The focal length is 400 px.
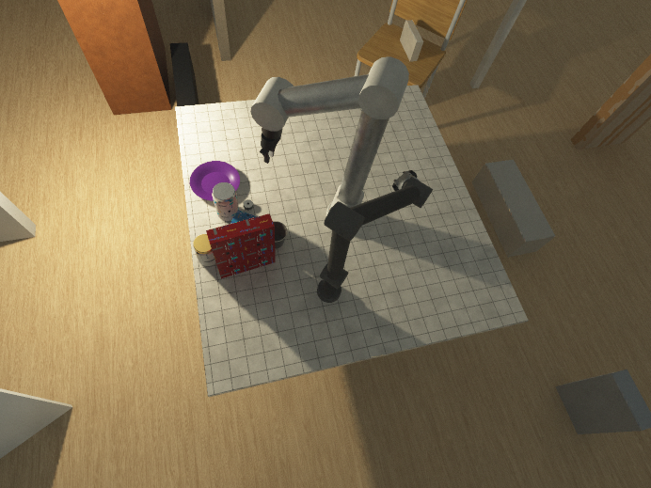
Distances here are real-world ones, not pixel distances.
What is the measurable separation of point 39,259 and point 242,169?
49.86 inches

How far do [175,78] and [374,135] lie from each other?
5.863 feet

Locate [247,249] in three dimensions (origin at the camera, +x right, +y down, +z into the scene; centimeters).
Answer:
(-25.9, 1.9, 134.5)

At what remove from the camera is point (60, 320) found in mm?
1965

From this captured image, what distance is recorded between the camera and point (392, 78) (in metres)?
1.008

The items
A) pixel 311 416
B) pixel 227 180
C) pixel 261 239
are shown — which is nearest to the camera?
pixel 261 239

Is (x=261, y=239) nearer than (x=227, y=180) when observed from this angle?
Yes

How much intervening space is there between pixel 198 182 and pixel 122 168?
3.448ft

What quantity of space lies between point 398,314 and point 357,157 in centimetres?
59.6

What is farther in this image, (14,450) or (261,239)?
(14,450)

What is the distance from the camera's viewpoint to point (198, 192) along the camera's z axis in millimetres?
1607

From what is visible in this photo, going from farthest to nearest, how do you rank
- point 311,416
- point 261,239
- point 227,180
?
1. point 311,416
2. point 227,180
3. point 261,239

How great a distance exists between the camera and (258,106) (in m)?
1.163

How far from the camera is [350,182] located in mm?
1377

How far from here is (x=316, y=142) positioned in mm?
1810

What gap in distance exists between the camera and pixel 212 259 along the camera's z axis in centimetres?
144.1

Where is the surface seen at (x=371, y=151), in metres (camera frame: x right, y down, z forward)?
(0.140, -0.282, 1.227)

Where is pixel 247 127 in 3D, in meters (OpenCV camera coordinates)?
(-0.347, -0.523, 1.808)

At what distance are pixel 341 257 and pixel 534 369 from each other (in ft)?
5.171

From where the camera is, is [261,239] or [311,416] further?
[311,416]

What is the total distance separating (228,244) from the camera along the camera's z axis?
49.93 inches

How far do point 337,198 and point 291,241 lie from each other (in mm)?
245

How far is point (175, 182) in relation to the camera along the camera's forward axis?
2.396 meters
